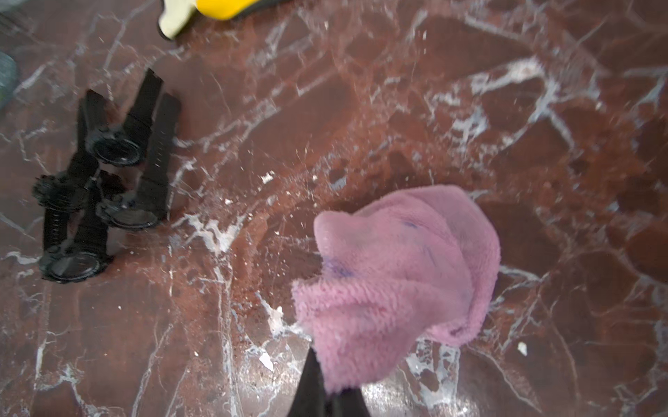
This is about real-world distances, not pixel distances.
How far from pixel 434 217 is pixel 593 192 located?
0.361 ft

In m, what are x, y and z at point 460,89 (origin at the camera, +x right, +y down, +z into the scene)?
(0.115, -0.097, 0.202)

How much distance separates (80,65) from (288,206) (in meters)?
0.44

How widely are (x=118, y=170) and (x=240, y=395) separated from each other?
30.2cm

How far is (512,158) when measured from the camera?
18.2cm

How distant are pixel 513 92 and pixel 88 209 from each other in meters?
0.44

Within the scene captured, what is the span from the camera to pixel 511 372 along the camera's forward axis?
0.16 metres

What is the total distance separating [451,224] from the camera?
175 millimetres

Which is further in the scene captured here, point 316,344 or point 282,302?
point 282,302

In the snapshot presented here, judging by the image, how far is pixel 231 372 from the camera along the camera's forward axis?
21.8 cm

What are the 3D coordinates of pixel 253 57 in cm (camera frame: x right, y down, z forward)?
(-8.5, -16.6, 27.3)

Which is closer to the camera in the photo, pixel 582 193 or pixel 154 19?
pixel 582 193

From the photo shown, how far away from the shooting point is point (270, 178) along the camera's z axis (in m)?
0.24

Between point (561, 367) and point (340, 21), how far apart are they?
0.33m

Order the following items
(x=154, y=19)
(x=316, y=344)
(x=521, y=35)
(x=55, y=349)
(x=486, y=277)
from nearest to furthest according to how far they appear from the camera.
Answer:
(x=316, y=344) < (x=486, y=277) < (x=521, y=35) < (x=55, y=349) < (x=154, y=19)

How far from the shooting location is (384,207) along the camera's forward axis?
18.8 cm

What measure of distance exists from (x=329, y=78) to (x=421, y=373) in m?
0.26

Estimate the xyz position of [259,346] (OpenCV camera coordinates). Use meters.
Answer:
(-0.061, 0.116, 0.215)

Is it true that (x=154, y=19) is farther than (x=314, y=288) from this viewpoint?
Yes

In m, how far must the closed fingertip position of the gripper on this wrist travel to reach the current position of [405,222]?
0.10

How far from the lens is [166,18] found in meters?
0.30

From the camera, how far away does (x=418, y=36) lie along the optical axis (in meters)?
0.22

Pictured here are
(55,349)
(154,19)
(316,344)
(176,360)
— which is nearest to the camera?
(316,344)

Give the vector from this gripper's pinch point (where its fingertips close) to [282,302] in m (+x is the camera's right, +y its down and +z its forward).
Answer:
(-0.041, 0.028, 0.121)

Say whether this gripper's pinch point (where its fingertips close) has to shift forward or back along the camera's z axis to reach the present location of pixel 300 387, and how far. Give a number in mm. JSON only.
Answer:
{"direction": "back", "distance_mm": 27}

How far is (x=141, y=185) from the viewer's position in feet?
0.78

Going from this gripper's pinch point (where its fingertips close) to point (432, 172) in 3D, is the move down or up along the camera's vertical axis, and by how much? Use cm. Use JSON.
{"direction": "up", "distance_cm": 8.1}
